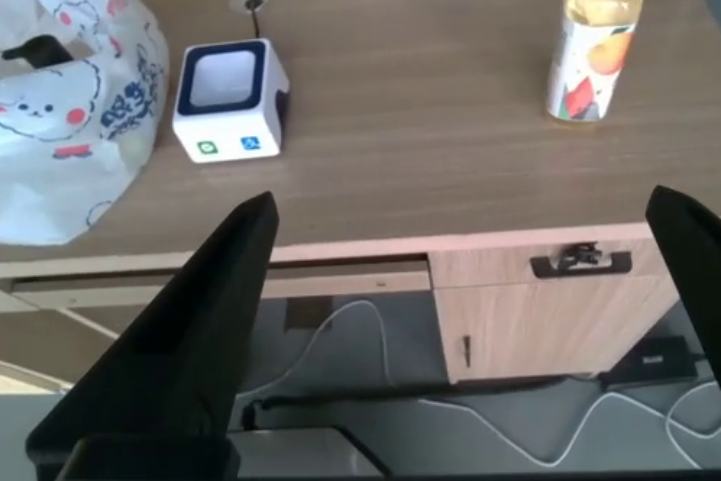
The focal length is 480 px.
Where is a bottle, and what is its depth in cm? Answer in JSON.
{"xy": [603, 6], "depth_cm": 37.0}
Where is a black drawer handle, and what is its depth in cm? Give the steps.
Position in the image: (579, 260)
Edge pixels: (530, 264), (630, 257)
Size in the image = sqrt((630 - 530)^2 + (264 - 257)^2) = 100 px
True size ≈ 10.3 cm
Depth = focal length * true size / size in the image = 480 * 10.3 / 100 = 49.4 cm
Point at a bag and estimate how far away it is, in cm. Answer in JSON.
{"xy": [58, 122], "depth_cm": 37.5}
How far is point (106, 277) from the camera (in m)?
0.546
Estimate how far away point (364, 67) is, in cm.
56.0
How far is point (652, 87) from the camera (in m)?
0.508
